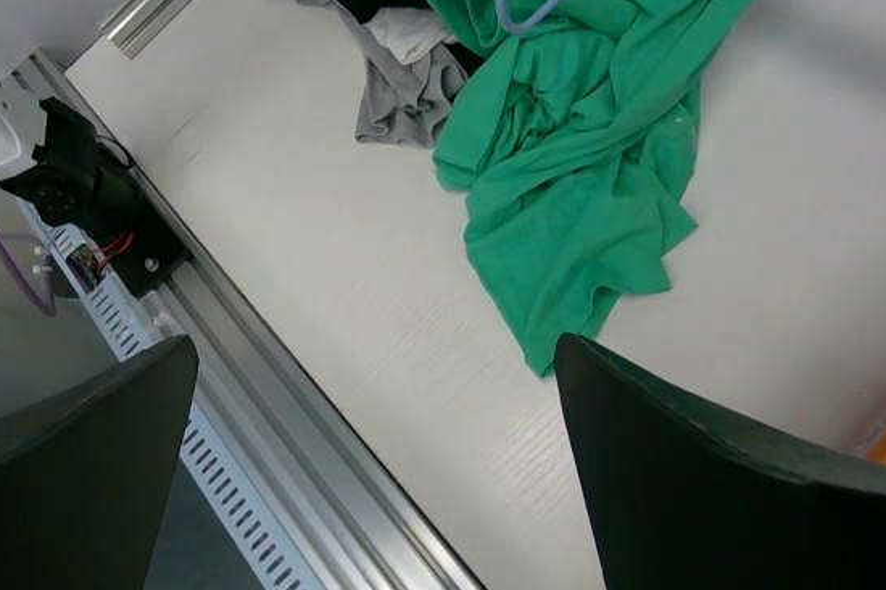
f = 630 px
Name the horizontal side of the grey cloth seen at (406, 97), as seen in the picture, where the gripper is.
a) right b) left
b)
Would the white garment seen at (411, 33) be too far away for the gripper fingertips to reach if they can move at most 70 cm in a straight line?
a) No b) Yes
a)
